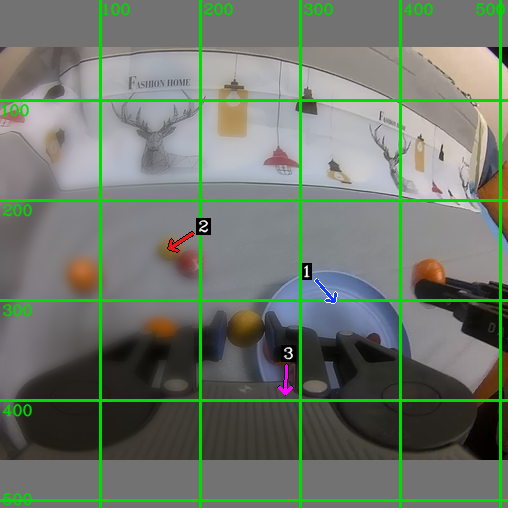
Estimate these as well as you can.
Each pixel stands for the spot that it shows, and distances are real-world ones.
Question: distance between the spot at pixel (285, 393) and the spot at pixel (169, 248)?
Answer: 24.5 centimeters

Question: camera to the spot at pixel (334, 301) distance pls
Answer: 28.0 centimeters

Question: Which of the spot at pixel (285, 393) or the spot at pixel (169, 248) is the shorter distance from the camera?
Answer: The spot at pixel (285, 393)

